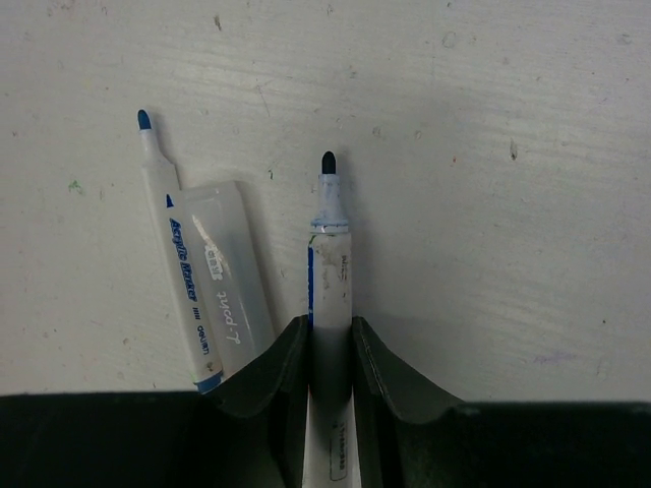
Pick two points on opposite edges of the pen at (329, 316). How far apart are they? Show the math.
Physical size ≈ 1.4 cm
Opposite edges: (308, 316), (351, 316)
Size in the image = 351 − 308 = 43 px
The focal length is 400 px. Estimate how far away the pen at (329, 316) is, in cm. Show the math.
Depth = focal length × physical size / size in the image = 400 × 1.4 / 43 = 13.0 cm
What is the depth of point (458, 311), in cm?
14.2
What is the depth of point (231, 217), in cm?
14.0
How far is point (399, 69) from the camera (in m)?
0.13
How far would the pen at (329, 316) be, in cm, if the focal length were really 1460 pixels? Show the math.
Depth = focal length × physical size / size in the image = 1460 × 1.4 / 43 = 47.5 cm
